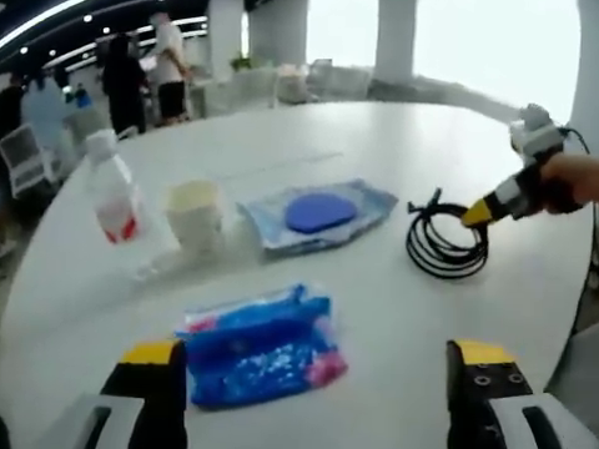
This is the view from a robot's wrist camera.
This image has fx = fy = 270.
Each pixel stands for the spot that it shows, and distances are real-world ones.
<question>Tell me the distance between the spot at pixel (331,19) and the spot at pixel (119,283).</question>
<answer>That's roughly 433 centimetres.</answer>
<question>What's the camera depth reading for the spot at pixel (170,117)?</question>
<answer>Estimated at 214 centimetres.</answer>
<question>Find out if the spot at pixel (443,398) is farther than 30 centimetres from the camera
Yes or no?</question>
<answer>No</answer>
<question>How far away from the viewer does the spot at pixel (331,19) sit?</question>
<answer>It's about 311 centimetres away.</answer>
<question>Guess how far the spot at pixel (142,331) is from the lens.</question>
<answer>It's 22 centimetres away.</answer>
